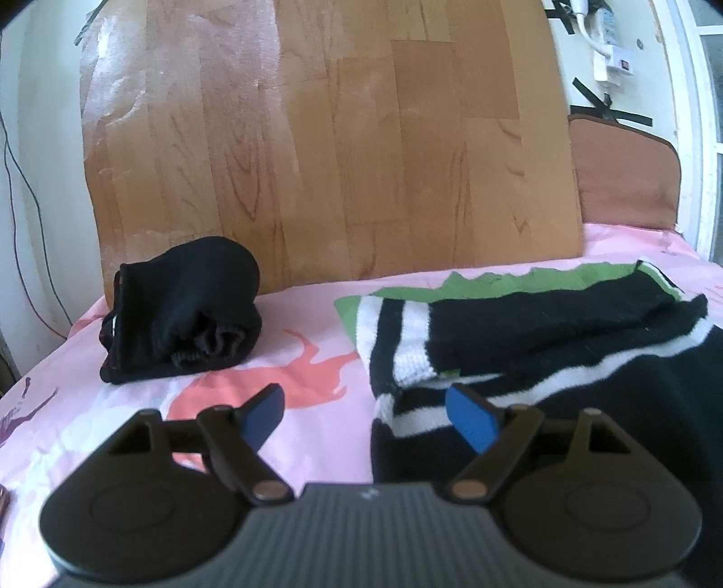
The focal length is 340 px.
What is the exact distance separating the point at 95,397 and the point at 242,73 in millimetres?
418

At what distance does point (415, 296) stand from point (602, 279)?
214mm

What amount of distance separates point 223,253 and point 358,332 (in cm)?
16.3

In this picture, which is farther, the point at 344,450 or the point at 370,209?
the point at 370,209

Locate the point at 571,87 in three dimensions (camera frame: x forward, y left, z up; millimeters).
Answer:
(370, -320, 352)

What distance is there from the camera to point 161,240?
424 mm

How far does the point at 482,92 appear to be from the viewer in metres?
0.37

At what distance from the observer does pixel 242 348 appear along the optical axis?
0.865ft

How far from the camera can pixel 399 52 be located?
344mm

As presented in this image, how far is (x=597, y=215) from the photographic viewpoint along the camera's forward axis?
1.436 feet

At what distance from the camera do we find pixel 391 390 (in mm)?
195

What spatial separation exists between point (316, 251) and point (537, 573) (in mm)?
446

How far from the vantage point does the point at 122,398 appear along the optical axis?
0.22 metres

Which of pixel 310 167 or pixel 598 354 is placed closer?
pixel 598 354

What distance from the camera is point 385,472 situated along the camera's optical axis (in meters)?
0.15

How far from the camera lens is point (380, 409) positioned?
0.18 m

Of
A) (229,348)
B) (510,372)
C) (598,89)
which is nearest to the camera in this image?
(510,372)

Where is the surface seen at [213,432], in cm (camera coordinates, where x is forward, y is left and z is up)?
(8.0, 4.2, -3.3)

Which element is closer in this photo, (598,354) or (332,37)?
(598,354)

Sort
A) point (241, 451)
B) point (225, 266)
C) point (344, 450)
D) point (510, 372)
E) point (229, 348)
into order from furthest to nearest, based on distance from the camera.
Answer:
1. point (225, 266)
2. point (229, 348)
3. point (510, 372)
4. point (344, 450)
5. point (241, 451)

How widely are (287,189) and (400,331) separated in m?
0.28

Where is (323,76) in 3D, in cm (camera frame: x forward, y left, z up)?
(35.2, 5.9, 30.0)

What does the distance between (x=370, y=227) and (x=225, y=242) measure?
19.3 centimetres
